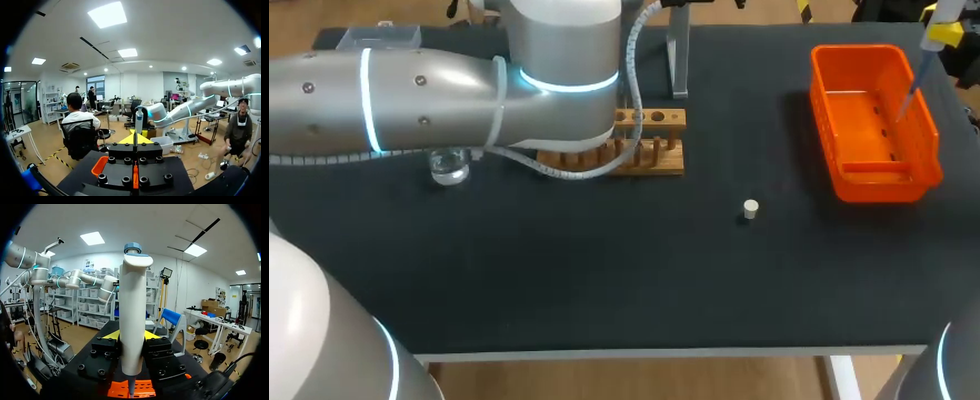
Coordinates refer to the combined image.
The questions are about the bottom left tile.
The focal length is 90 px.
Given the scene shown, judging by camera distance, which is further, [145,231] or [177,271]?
[177,271]

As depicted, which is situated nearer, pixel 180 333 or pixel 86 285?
pixel 180 333

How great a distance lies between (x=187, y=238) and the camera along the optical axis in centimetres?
142.9

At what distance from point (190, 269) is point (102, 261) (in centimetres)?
334.6

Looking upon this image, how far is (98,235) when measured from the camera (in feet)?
5.40

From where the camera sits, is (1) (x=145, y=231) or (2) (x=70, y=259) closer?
(1) (x=145, y=231)

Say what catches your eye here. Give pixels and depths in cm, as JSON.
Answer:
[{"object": "pipette", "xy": [132, 306], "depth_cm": 11.2}]

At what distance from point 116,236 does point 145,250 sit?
1132 millimetres

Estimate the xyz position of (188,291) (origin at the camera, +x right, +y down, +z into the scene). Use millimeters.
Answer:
(2065, -293, 2690)

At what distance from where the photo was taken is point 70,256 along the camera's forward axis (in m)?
2.68

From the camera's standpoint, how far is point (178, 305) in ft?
8.89

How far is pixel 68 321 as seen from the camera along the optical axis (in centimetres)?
240.6

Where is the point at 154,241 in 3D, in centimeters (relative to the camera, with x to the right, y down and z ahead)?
(61.0, -159.7, 194.0)

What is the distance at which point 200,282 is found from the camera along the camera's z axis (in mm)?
2664

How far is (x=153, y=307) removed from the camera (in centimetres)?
267.9

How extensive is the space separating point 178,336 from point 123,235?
3.24 m

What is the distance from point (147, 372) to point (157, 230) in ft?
7.50

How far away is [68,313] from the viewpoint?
2.47 meters
